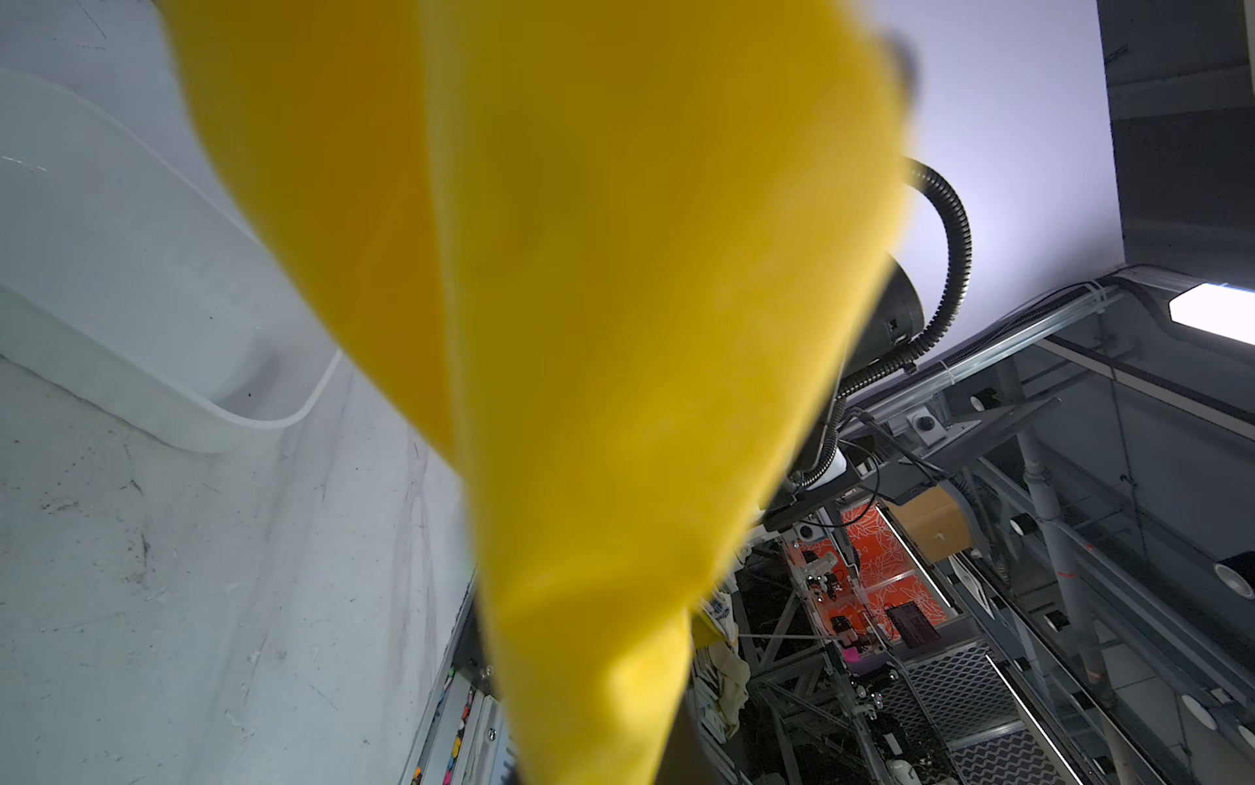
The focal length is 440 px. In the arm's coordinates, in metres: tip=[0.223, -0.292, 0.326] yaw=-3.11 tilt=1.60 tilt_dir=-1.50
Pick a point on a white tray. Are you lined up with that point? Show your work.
White tray: at (170, 420)
Going straight down, the gripper lands: below the image
Error right in the image ≈ -0.123 m
Error up in the image ≈ 0.198 m
Image right, in the arm's axes = (cos(yaw), sin(yaw)) = (cos(-3.11), sin(-3.11)) = (-1.000, -0.032)
Image up, in the arm's axes = (-sin(yaw), cos(yaw)) = (0.032, -1.000)
Move = error right · image right + error up · image up = -0.123 · (-1.000, -0.032) + 0.198 · (0.032, -1.000) = (0.129, -0.194) m
New position = tip + move = (0.223, -0.292) + (0.129, -0.194) = (0.352, -0.486) m
Length of the move = √(0.129² + (-0.194)²) = 0.233 m
Lined up (within 0.02 m)? 0.233 ≥ 0.02, so no
